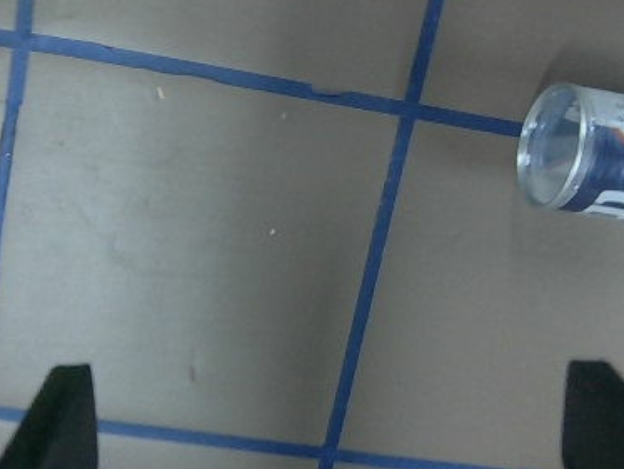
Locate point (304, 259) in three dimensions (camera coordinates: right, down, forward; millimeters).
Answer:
(-5, 16, 504)

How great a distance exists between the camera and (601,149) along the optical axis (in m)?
0.431

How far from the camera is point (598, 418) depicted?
133mm

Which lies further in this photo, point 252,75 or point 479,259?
point 479,259

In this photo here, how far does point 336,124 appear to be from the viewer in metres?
0.483

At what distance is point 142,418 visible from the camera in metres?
0.518

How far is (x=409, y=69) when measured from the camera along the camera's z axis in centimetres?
48.0

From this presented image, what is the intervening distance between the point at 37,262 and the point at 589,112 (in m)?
0.338

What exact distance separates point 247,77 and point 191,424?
9.16 inches

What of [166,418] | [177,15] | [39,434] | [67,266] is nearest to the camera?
[39,434]

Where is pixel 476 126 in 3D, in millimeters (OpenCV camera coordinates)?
(104, -69, 496)

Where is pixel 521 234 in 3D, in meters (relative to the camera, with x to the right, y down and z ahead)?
(0.137, 0.000, 0.521)

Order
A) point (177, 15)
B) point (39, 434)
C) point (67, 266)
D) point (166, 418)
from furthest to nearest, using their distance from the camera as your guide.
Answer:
point (166, 418) > point (67, 266) > point (177, 15) > point (39, 434)

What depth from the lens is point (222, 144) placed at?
47.6 centimetres

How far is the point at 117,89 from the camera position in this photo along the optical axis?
1.504 feet

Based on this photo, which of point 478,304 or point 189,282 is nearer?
point 189,282

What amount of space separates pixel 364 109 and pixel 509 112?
0.094 metres

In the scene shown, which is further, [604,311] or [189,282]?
[604,311]

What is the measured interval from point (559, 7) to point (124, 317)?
33.5cm

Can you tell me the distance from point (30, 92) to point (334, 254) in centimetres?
21.2

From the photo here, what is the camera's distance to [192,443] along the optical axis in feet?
1.734

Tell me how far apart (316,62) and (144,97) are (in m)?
0.106

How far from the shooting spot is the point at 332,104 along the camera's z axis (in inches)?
18.85
